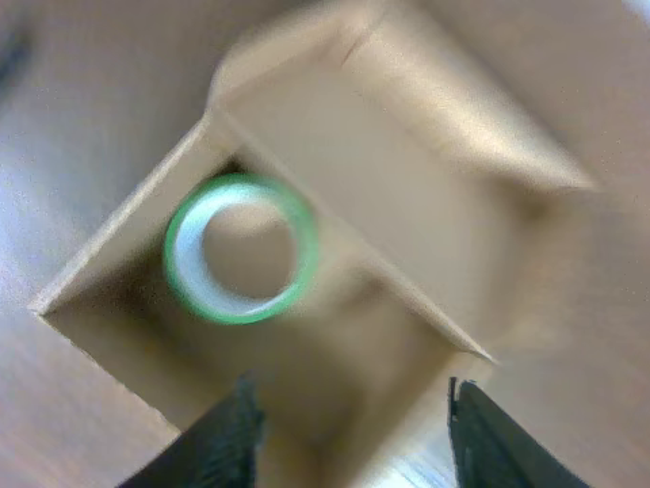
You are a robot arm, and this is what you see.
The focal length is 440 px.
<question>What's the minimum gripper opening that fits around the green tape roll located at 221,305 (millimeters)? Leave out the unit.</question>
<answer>107</answer>
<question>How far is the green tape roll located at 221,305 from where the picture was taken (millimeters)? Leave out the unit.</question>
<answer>296</answer>
